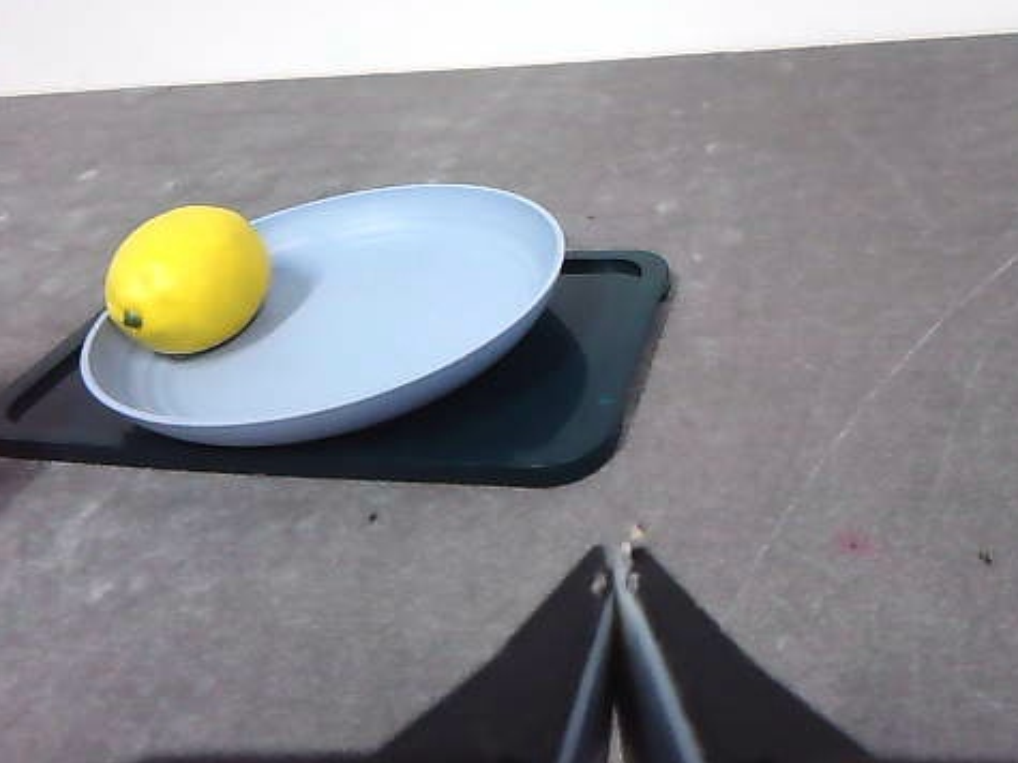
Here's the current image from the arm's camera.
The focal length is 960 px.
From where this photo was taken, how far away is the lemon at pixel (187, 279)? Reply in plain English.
Relative to the camera, the lemon at pixel (187, 279) sits at a depth of 39.1 cm.
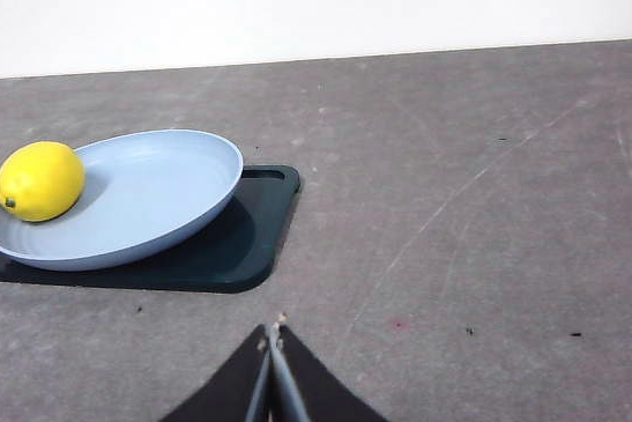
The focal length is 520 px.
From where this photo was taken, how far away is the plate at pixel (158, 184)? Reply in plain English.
Relative to the camera, the plate at pixel (158, 184) sits at a depth of 44.4 cm.
